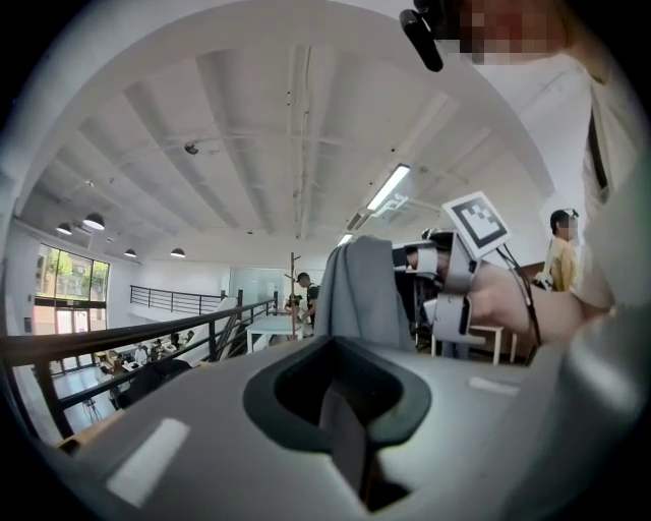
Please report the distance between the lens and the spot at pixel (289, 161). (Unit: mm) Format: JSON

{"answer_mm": 2396}

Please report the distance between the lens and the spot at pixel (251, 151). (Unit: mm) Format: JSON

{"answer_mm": 2248}

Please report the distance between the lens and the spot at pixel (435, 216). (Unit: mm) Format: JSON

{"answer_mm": 2833}

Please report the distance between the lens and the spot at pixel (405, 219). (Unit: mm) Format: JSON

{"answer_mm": 3829}

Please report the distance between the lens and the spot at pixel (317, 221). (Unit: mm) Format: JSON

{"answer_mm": 4770}

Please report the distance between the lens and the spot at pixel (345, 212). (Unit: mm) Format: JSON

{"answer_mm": 4150}

